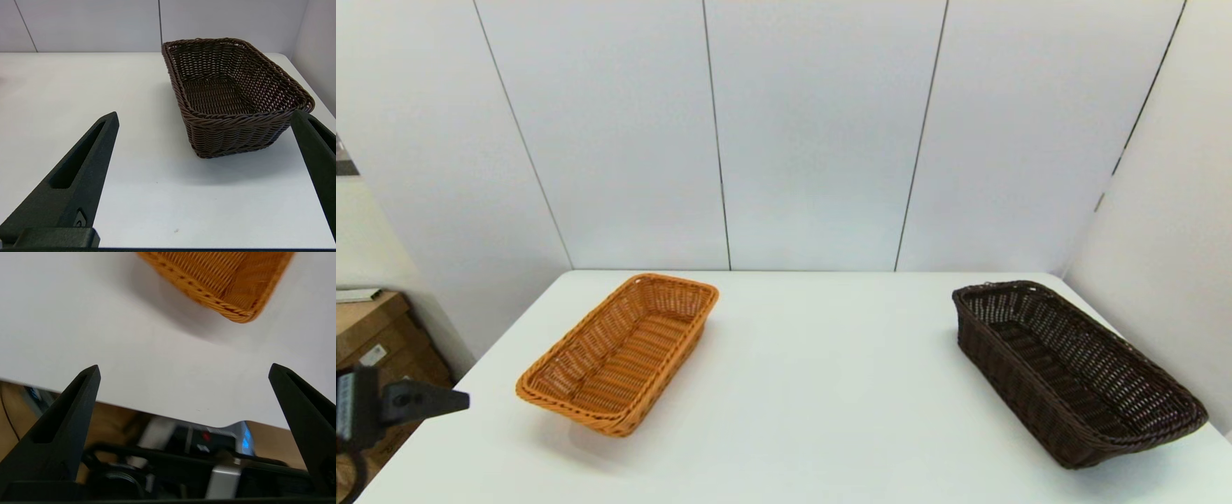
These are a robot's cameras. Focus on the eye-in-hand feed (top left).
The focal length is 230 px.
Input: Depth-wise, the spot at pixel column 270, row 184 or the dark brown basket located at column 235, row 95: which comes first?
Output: the spot at pixel column 270, row 184
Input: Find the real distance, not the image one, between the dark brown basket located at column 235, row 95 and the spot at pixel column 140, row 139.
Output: around 225 mm
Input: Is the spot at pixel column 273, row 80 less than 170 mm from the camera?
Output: no
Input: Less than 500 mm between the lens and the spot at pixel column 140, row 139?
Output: yes
